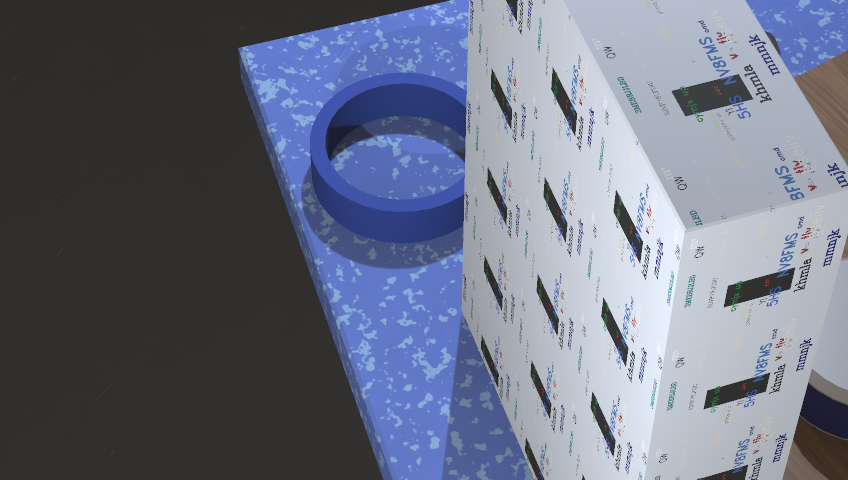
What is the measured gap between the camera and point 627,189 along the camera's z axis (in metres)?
0.64

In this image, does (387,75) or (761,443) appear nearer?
(761,443)

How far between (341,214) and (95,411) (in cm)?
107.0

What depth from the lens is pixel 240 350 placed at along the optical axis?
2018 millimetres

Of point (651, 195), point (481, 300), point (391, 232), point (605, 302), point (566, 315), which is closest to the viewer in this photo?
point (651, 195)

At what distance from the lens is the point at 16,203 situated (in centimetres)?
214.0

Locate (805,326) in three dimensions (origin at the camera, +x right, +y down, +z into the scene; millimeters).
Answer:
(127, 29, 657)

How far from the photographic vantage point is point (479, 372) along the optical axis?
35.80 inches

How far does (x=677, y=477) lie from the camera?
2.325ft

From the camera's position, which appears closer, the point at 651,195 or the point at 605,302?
the point at 651,195

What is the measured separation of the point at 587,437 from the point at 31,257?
1415mm

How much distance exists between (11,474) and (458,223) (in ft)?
3.54

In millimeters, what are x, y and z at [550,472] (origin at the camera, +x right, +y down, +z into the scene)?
(54, 99, 838)

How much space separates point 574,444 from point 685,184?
0.683ft

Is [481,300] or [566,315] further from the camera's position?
[481,300]

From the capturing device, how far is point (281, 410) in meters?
1.97

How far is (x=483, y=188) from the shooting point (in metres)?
0.83

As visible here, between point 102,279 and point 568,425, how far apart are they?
1348 millimetres

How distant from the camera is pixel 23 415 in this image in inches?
77.48

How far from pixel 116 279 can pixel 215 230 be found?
0.393ft

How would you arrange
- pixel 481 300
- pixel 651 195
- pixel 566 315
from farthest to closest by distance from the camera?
1. pixel 481 300
2. pixel 566 315
3. pixel 651 195

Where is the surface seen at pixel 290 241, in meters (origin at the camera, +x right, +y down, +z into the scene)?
(-0.143, 0.002, 2.107)

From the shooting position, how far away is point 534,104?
0.72 m
